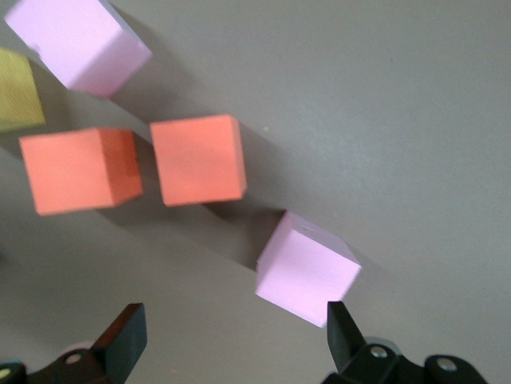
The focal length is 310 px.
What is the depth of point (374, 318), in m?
0.31
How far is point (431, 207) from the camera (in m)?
0.29
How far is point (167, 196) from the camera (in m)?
0.24
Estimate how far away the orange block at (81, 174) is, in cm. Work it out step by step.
True span ≈ 6.0 cm
Endpoints: (76, 131), (86, 209)
Span in the image = sqrt((86 - 76)^2 + (209 - 131)^2) = 79 px
Distance from the camera = focal length * true span / span in the image = 310 * 6.0 / 79 = 23.5 cm
